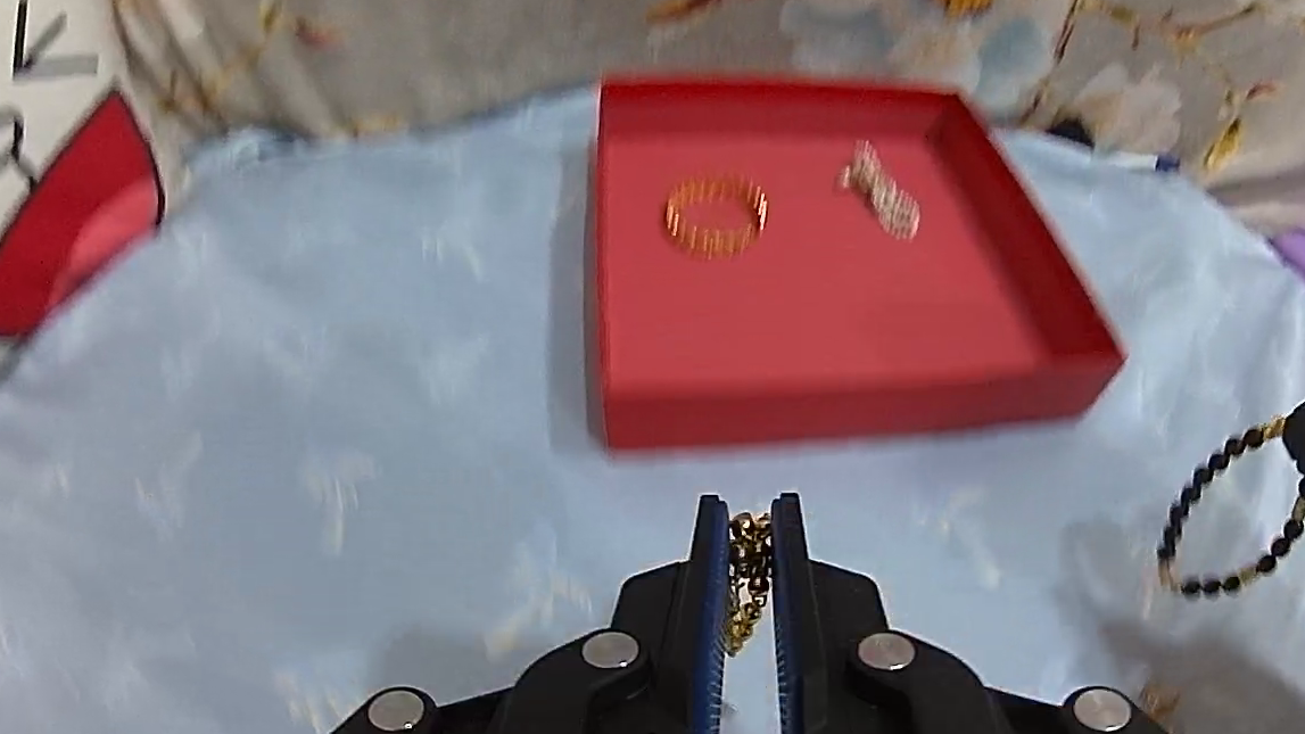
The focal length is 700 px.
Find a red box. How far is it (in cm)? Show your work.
Position in the image: (833, 326)
Endpoints: (595, 266), (1058, 245)
Apparent size = √((1058 - 595)² + (266 - 245)²) = 463 px
Real size ≈ 25.3 cm
Distance = focal length · real size / apparent size = 700 · 25.3 / 463 = 38.3 cm
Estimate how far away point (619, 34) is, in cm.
44.7
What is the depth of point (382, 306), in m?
0.32
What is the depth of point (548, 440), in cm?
28.7
